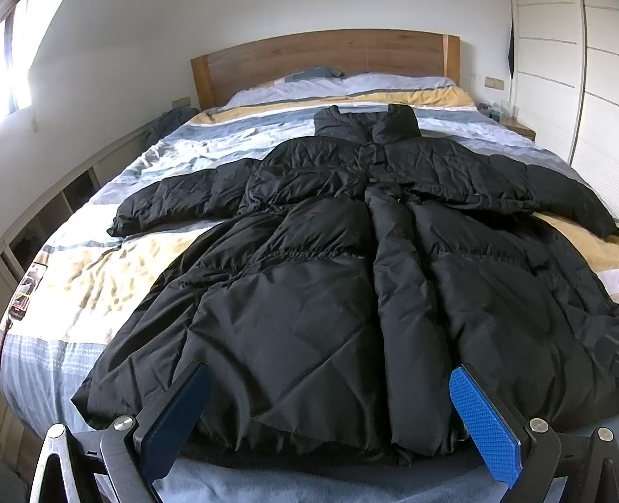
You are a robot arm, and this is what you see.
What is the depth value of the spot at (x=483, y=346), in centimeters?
About 15.6 centimeters.
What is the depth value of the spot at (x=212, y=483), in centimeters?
About 14.4 centimeters.
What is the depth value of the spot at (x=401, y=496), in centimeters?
About 12.4 centimeters.
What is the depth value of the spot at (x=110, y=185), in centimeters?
About 77.5 centimeters.
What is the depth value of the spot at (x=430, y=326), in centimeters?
About 17.3 centimeters.
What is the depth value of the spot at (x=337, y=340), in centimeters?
About 17.9 centimeters.
